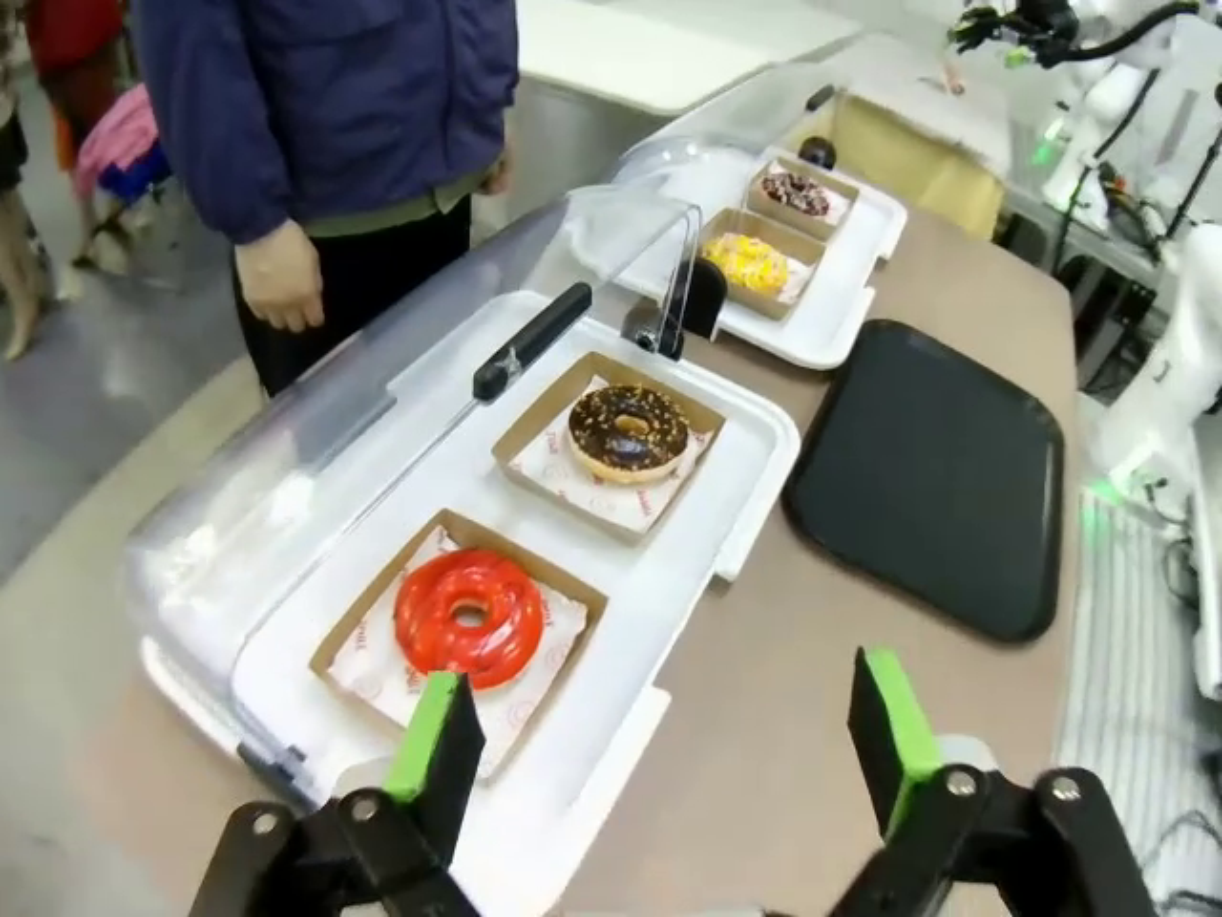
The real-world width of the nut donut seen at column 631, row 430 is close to 9 cm.
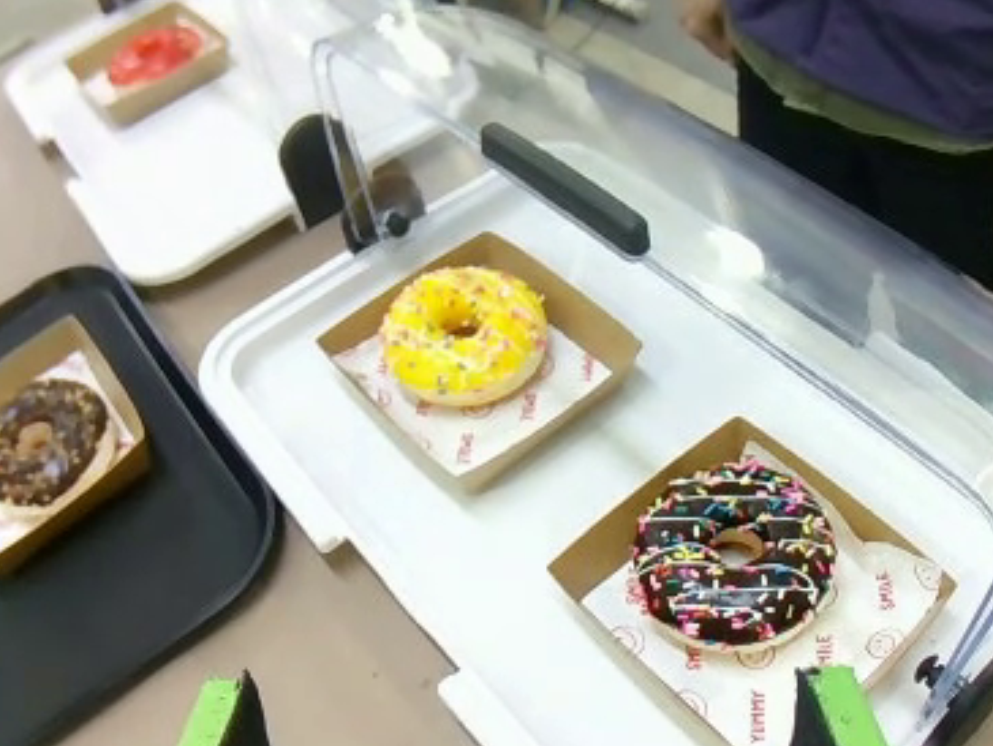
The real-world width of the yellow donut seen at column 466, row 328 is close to 9 cm.
